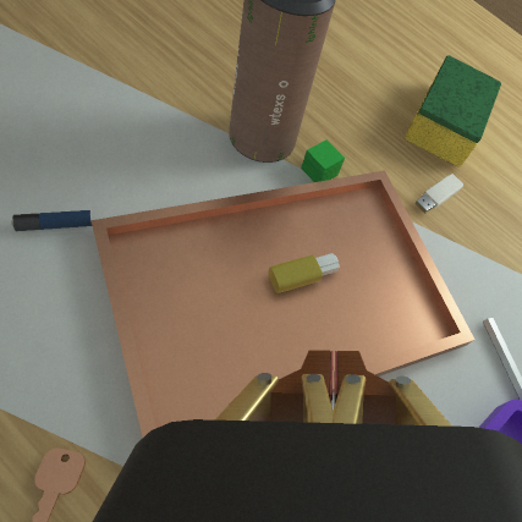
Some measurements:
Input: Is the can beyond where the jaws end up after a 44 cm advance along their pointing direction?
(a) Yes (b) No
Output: b
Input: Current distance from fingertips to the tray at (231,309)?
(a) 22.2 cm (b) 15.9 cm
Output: b
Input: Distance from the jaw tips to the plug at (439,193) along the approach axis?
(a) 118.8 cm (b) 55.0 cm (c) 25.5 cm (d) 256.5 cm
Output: c
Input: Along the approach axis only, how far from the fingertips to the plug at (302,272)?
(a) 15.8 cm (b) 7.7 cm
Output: a
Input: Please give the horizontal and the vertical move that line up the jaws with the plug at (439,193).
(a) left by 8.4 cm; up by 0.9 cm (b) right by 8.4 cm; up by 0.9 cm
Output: b
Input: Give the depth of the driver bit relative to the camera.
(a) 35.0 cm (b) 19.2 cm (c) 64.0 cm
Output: a
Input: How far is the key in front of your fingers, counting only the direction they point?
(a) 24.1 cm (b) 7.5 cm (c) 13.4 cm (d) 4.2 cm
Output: d
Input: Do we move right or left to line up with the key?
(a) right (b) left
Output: b
